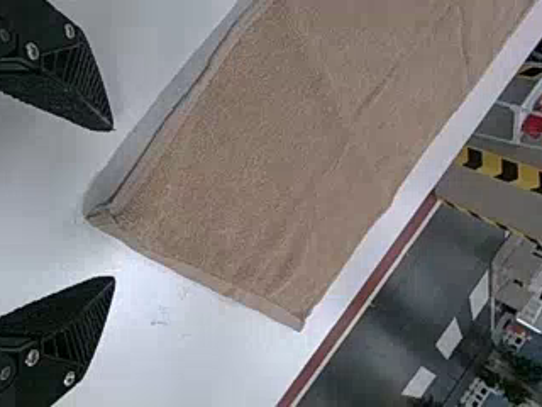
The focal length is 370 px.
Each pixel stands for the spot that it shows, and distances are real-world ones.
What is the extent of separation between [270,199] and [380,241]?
10.60 inches

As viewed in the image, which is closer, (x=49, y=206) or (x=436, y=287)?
(x=49, y=206)

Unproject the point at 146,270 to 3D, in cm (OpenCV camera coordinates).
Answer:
(-9.6, 5.2, 27.8)

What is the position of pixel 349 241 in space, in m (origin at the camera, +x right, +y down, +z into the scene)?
(0.099, 0.048, 0.473)

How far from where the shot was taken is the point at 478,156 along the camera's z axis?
2.191m

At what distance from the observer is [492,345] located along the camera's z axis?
12.860m

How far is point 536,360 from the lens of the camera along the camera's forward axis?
12283 millimetres

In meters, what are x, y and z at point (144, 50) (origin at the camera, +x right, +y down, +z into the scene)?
(-0.076, -0.092, 0.214)

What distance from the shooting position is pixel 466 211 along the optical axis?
2.817m

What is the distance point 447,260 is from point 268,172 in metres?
4.358

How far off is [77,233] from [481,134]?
2.418m

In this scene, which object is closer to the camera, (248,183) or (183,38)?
(183,38)

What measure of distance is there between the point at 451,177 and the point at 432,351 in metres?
4.638

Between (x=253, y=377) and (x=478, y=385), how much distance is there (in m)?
15.471

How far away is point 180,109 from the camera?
23.8cm

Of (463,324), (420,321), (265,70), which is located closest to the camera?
(265,70)

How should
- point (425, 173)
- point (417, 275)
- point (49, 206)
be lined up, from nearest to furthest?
point (49, 206) → point (425, 173) → point (417, 275)

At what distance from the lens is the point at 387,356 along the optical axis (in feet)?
14.054

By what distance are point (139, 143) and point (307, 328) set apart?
1.188ft

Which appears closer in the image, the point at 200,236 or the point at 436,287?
the point at 200,236

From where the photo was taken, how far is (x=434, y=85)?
44.7cm

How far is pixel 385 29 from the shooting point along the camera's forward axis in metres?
0.342

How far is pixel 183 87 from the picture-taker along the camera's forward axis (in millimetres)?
240
